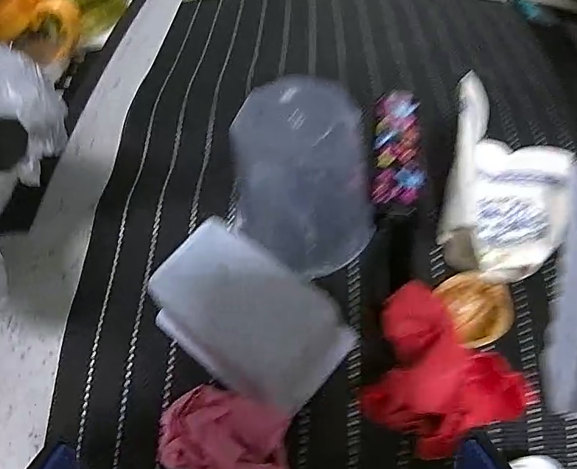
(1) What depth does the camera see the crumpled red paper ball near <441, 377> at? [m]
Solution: Roughly 0.14 m from the viewpoint.
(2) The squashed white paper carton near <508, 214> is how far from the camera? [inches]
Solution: The depth is 8 in.
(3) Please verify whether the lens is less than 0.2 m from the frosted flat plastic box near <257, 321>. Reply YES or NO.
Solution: YES
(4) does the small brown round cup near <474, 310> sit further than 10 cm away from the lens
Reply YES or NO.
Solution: YES
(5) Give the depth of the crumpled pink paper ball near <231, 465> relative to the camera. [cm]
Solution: 13 cm from the camera.
